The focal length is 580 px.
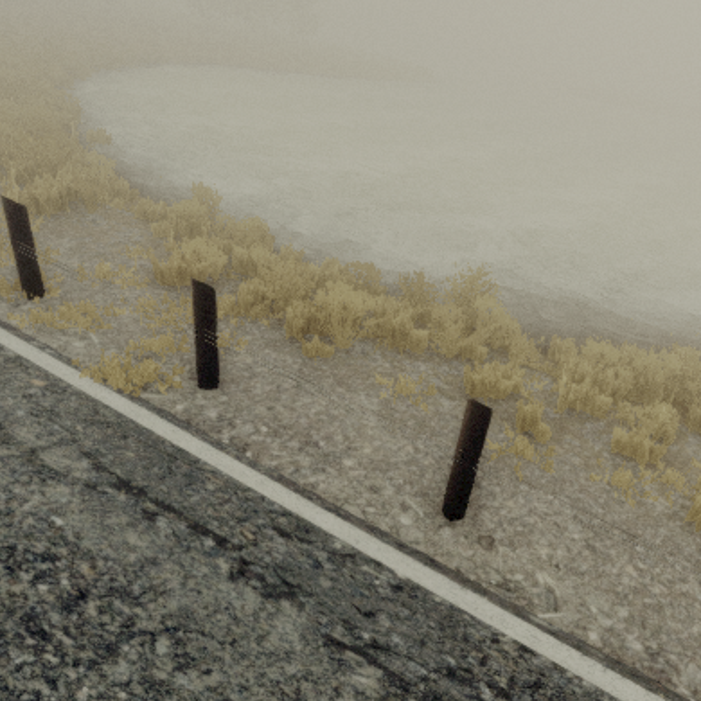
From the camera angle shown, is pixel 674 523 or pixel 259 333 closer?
pixel 674 523

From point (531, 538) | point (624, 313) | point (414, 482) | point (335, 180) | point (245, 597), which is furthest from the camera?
point (335, 180)

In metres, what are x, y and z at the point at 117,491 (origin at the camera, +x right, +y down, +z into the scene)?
(-1.50, 0.95, 3.97)

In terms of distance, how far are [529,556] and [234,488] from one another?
2.16 metres

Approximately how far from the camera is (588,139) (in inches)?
1188

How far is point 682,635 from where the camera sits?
3.39m

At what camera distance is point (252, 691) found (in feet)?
9.13

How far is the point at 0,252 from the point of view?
752 centimetres

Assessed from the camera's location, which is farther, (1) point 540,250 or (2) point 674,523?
(1) point 540,250

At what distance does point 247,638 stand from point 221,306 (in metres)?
4.30

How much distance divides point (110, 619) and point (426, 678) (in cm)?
169

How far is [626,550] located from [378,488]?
1.96 metres

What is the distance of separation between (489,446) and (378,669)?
2.53m

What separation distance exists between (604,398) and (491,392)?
1.14m

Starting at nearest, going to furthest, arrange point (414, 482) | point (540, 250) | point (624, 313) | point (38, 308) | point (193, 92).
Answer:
point (414, 482), point (38, 308), point (624, 313), point (540, 250), point (193, 92)

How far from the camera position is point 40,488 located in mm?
3933

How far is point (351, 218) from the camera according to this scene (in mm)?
11725

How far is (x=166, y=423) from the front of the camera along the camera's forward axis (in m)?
4.73

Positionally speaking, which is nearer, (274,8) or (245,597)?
(245,597)

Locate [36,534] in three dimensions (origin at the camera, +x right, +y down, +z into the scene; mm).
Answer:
(-1813, 1100, 3581)
